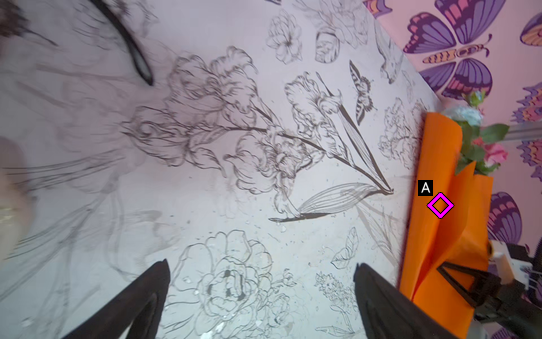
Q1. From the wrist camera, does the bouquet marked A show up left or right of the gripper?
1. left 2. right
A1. 2

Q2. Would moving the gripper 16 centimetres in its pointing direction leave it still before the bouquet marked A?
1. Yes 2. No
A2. 1

